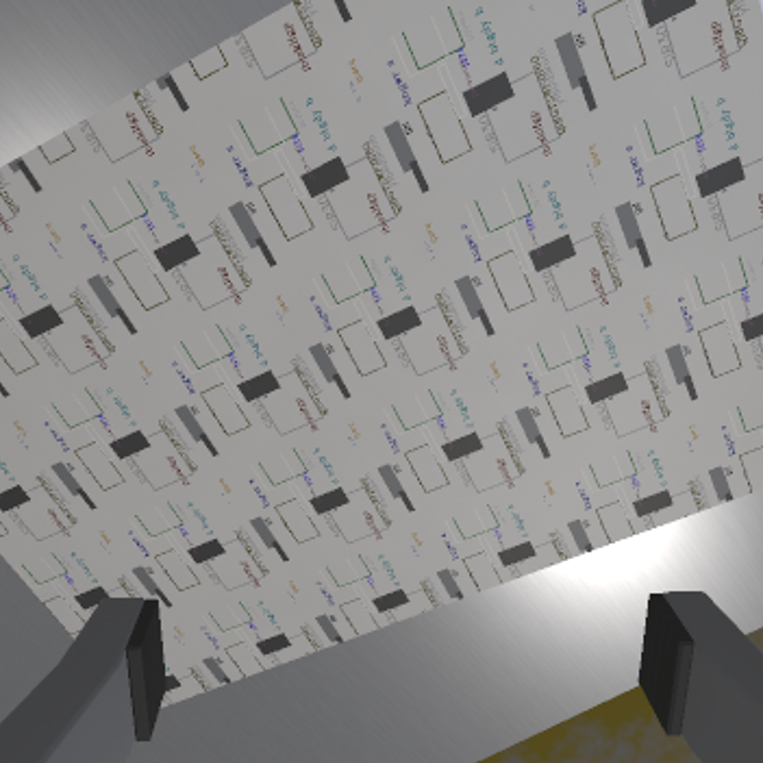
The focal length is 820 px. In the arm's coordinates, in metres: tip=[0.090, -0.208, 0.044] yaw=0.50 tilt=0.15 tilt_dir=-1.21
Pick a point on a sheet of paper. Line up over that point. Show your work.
Sheet of paper: at (364, 318)
Going straight down, the gripper lands at: (382, 336)
Offset right in the image ≈ -0.007 m
Offset up in the image ≈ 0.006 m
Image right, in the arm's axes = (cos(yaw), sin(yaw)) = (cos(0.50), sin(0.50)) = (0.878, 0.479)
Image up, in the arm's axes = (-sin(yaw), cos(yaw)) = (-0.479, 0.878)
Move = offset right × image right + offset up × image up = -0.007 × (0.878, 0.479) + 0.006 × (-0.479, 0.878) = (-0.009, 0.002) m
New position = tip + move = (0.090, -0.208) + (-0.009, 0.002) = (0.081, -0.206) m
Length of the move = √((-0.009)² + 0.002²) = 0.009 m
Lined up already (within 0.02 m)? 0.009 < 0.02, so yes
